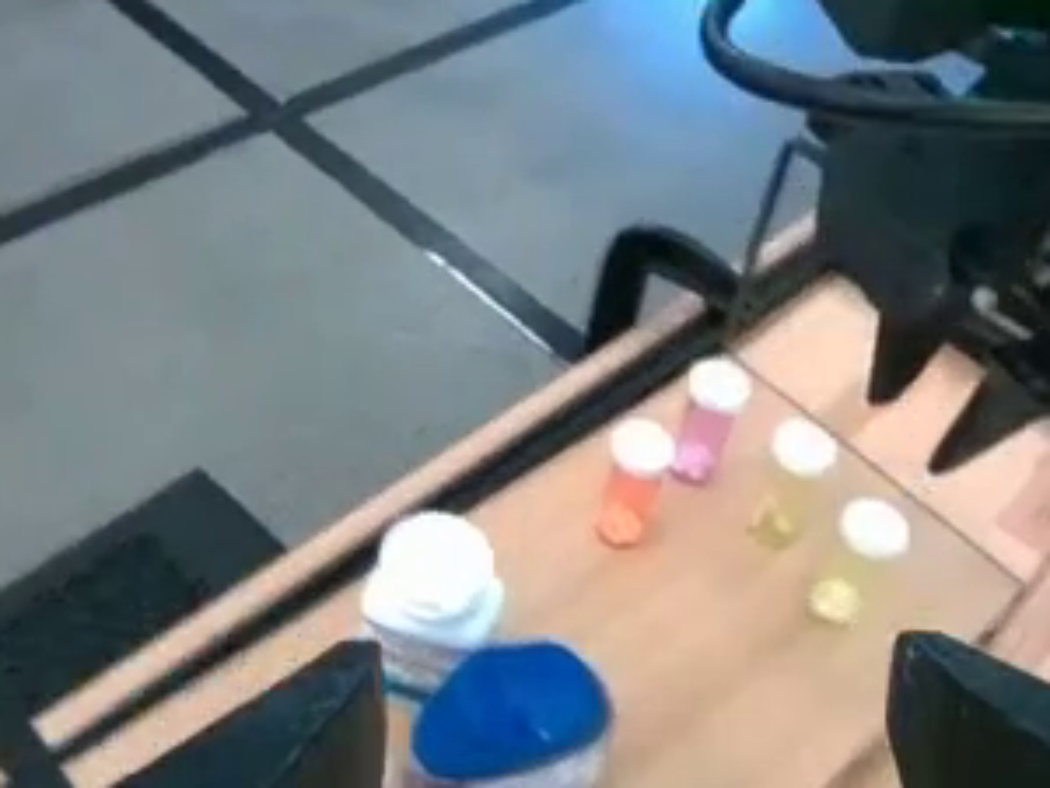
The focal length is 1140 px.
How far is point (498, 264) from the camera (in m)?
2.019
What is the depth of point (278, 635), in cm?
48.1
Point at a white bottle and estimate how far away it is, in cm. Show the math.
Location: (432, 586)
Edge pixels: (365, 604), (502, 604)
Size in the image = 502 - 365 = 137 px
True size ≈ 5.1 cm
Distance = focal length · true size / size in the image = 1140 · 5.1 / 137 = 42.4 cm
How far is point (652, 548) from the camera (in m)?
0.534
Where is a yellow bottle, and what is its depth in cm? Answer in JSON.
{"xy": [806, 450], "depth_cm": 50.1}
